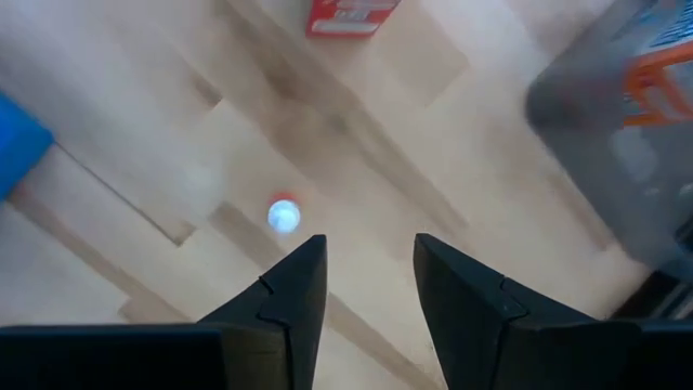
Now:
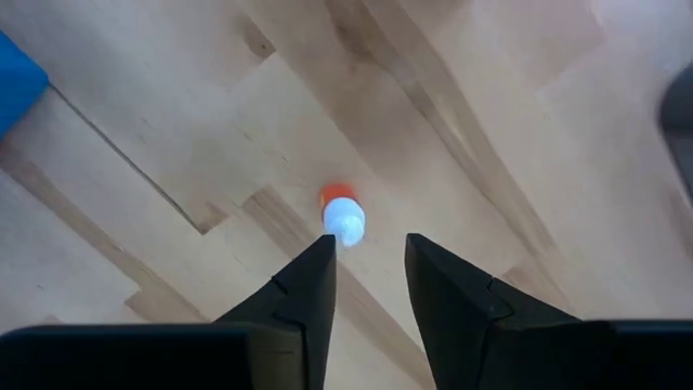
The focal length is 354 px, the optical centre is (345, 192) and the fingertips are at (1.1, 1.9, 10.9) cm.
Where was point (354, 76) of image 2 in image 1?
[284, 110]
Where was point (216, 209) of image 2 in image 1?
[187, 224]
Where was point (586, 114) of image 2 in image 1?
[468, 120]
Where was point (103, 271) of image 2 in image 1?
[99, 286]
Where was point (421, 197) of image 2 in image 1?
[352, 198]
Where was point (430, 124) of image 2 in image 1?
[350, 140]
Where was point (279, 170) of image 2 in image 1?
[234, 188]
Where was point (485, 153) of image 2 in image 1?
[397, 158]
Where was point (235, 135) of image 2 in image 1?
[196, 165]
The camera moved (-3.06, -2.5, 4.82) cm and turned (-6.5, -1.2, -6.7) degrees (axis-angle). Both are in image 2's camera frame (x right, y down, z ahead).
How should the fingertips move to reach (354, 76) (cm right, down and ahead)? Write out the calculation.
Same point in image 1: (284, 110)
Lens distortion: small
With the camera's turn undone = (284, 110) rotated by (6.5, 1.2, 6.7) degrees = (302, 60)
Parallax in x = 302 - 354 = -52 px
Pixels from centre = 302 - 345 = -43 px
Depth = (focal length * move right - pixels from centre * move ahead) / parallax = (354 * (-3.06) - (-43) * 4.82) / (-52) = (-1083.24 - (-207.26)) / (-52) = -875.98 / (-52) = 16.8 cm
Right of the camera = (x - centre x) * depth / focal length = (354 - 345) * 16.8 / 354 = 0.4 cm
Down from the camera = (y - centre y) * depth / focal length = (76 - 192) * 16.8 / 354 = -5.5 cm
Offset = (right, down, depth) - fingertips = (0.4, -5.5, 16.8) - (1.1, 1.9, 10.9) = (-0.7, -7.4, 5.9) cm
Between the fingers? no
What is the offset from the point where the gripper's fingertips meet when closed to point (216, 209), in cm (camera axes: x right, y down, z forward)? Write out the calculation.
Same point in image 1: (187, 224)
Lens distortion: small
With the camera's turn undone = (187, 224) rotated by (6.5, 1.2, 6.7) degrees = (196, 166)
Parallax in y = 166 - 209 = -43 px
Pixels from centre = 166 - 192 = -26 px
Depth = (focal length * move down - pixels from centre * move ahead) / parallax = (354 * (-2.5) - (-26) * 4.82) / (-43) = (-885 - (-125.32)) / (-43) = -759.68 / (-43) = 17.7 cm
Right of the camera = (x - centre x) * depth / focal length = (216 - 345) * 17.7 / 354 = -6.4 cm
Down from the camera = (y - centre y) * depth / focal length = (209 - 192) * 17.7 / 354 = 0.8 cm
Offset = (right, down, depth) - fingertips = (-6.4, 0.8, 17.7) - (1.1, 1.9, 10.9) = (-7.5, -1.1, 6.8) cm
Between the fingers? no
